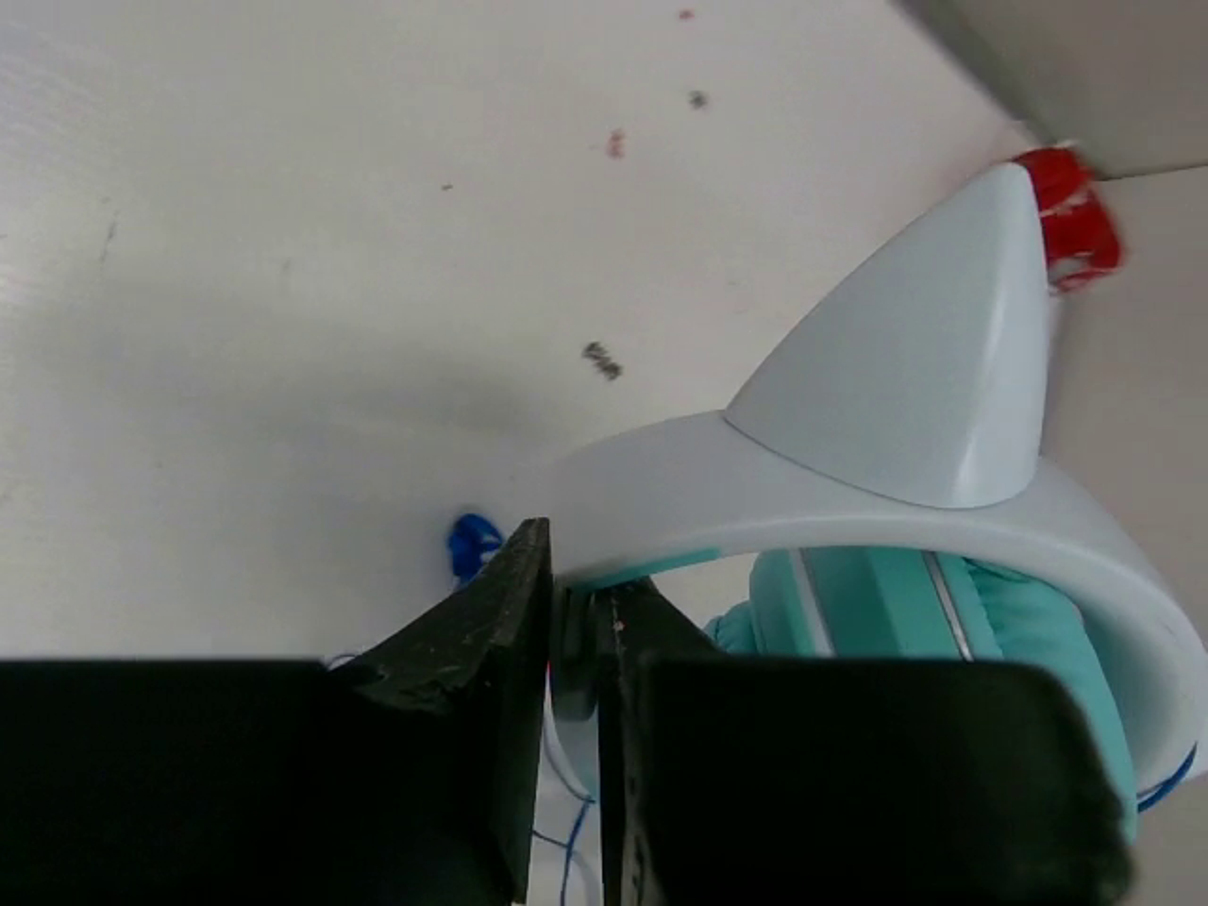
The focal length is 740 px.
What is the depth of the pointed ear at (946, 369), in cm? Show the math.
True span ≈ 3.9 cm
Opposite edges: (853, 271), (1035, 463)
Span in the image = sqrt((1035 - 853)^2 + (463 - 271)^2) = 265 px
Distance from the camera = focal length * true span / span in the image = 740 * 3.9 / 265 = 10.9 cm
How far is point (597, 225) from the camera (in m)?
0.41
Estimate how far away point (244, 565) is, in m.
0.33
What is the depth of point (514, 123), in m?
0.37
